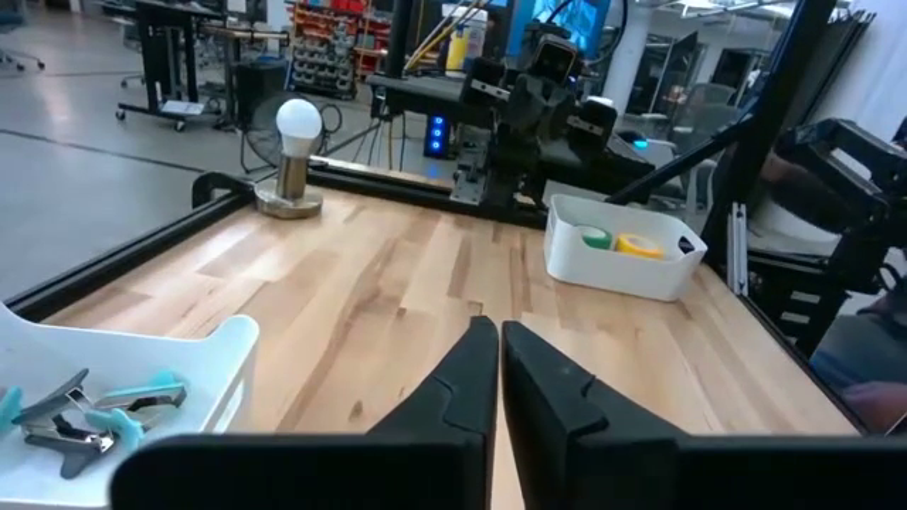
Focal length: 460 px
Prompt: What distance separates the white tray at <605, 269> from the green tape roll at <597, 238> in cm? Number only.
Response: 5.6

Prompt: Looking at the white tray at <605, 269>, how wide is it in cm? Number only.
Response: 20.6

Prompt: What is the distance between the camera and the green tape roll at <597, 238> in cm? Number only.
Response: 65.5

